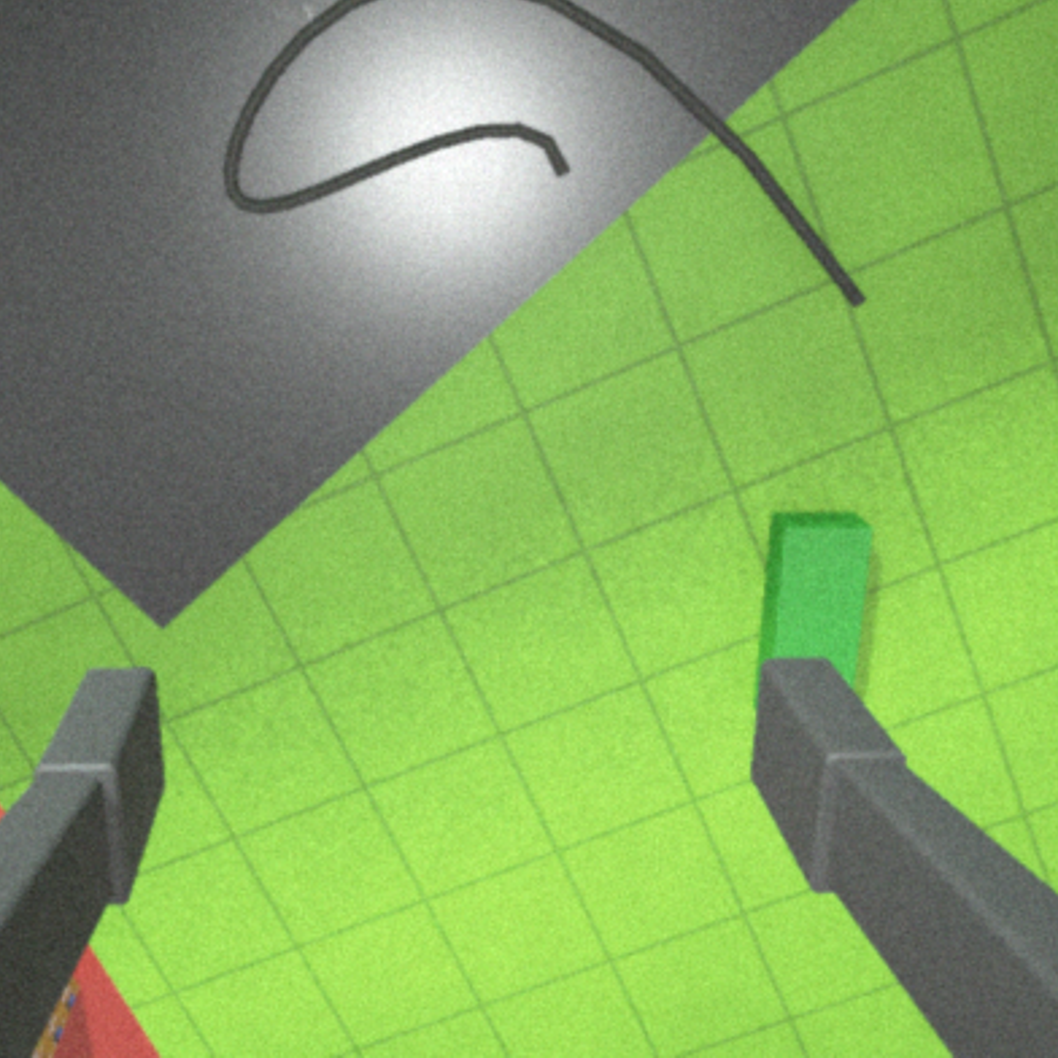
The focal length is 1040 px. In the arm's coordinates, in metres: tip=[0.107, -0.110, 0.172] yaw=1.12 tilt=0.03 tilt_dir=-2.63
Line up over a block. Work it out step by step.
Block: at (813, 589)
Spot straight below the gripper: (433, 384)
Error right in the image ≈ 0.130 m
Error up in the image ≈ -0.071 m
Image right, in the arm's axes = (cos(yaw), sin(yaw)) = (cos(1.12), sin(1.12)) = (0.436, 0.900)
Image up, in the arm's axes = (-sin(yaw), cos(yaw)) = (-0.900, 0.436)
Move = error right * image right + error up * image up = 0.130 * (0.436, 0.900) + (-0.071) * (-0.900, 0.436) = (0.121, 0.086) m
New position = tip + move = (0.107, -0.110) + (0.121, 0.086) = (0.228, -0.024) m
Length of the move = sqrt(0.121^2 + 0.086^2) = 0.148 m
Lined up already (within 0.02 m)? 0.148 >= 0.02, so no
